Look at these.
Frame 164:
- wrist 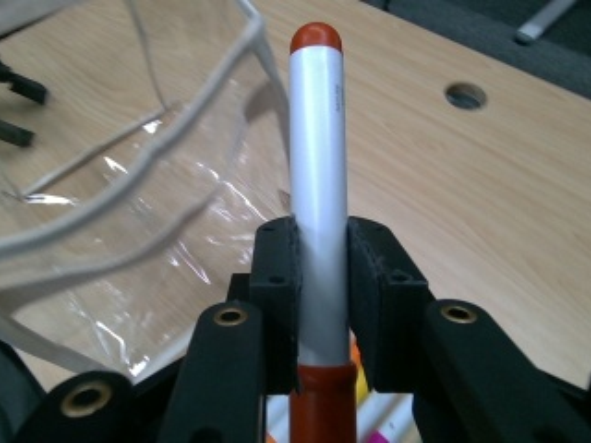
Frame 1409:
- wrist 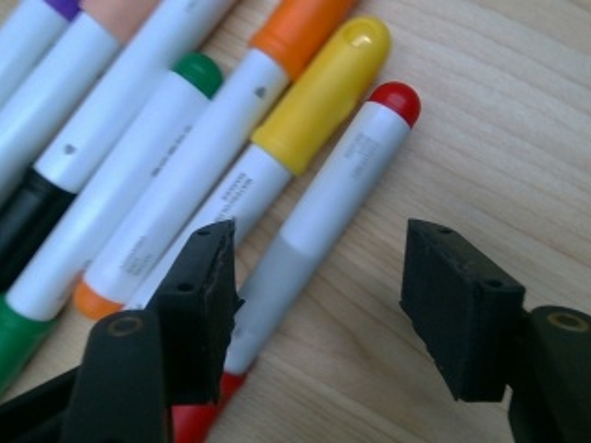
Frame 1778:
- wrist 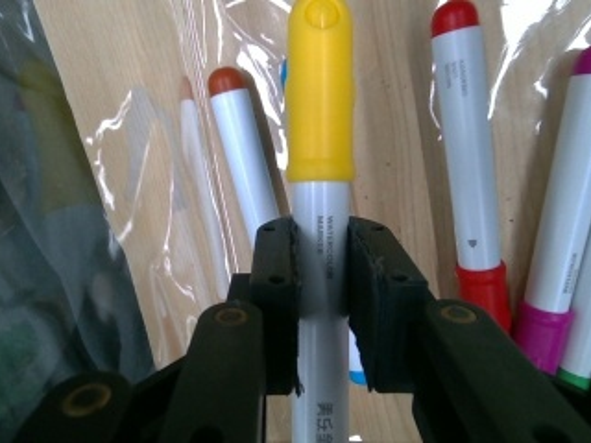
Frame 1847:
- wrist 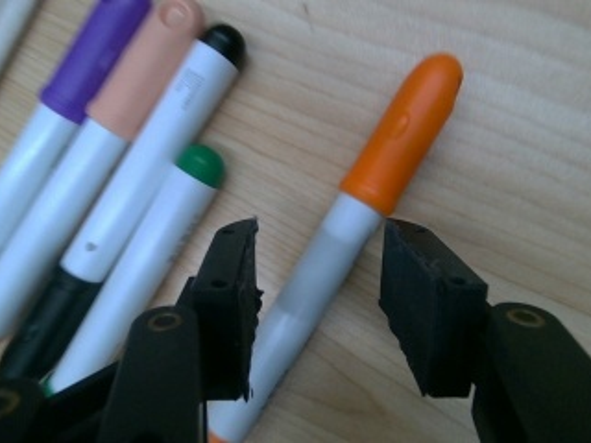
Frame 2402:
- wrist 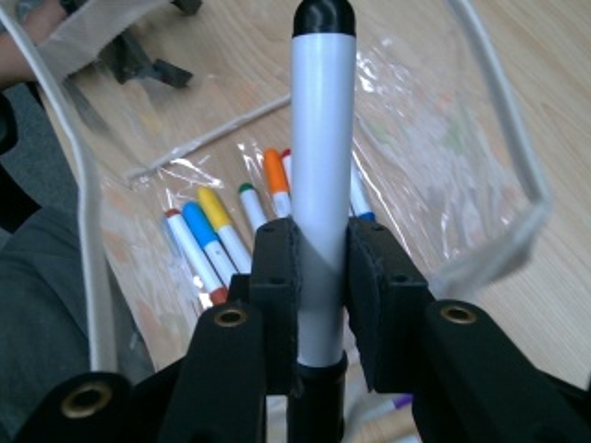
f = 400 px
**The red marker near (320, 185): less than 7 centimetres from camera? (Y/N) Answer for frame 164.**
N

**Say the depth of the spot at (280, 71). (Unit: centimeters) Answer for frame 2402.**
The depth is 40.9 centimetres.

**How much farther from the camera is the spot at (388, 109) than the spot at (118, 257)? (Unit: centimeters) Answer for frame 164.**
About 10.3 centimetres further away.

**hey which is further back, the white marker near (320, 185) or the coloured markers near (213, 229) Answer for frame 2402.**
The more distant is the coloured markers.

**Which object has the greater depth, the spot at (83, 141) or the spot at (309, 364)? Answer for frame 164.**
The spot at (83, 141) is the farther one.

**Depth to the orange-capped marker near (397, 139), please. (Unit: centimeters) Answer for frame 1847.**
It's roughly 11.2 centimetres from the lens.

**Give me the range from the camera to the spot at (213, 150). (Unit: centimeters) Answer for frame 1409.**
That's 11.0 centimetres.

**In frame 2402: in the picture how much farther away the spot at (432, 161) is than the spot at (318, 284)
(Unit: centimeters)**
Just about 25.8 centimetres.

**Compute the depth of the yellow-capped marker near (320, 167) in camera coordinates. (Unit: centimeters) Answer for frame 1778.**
Around 9.5 centimetres.

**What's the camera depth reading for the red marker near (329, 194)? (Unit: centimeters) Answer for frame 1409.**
It's roughly 10.7 centimetres from the lens.

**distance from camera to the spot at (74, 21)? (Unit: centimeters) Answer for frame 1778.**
Looks like 16.6 centimetres.

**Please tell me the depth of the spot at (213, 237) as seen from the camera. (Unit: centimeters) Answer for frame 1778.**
About 17.9 centimetres.

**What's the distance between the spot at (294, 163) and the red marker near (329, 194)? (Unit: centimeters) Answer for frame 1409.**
1.3 centimetres

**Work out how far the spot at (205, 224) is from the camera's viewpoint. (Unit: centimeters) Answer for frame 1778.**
17.8 centimetres.

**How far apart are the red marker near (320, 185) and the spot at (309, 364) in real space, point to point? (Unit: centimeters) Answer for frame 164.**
Looks like 4.6 centimetres.

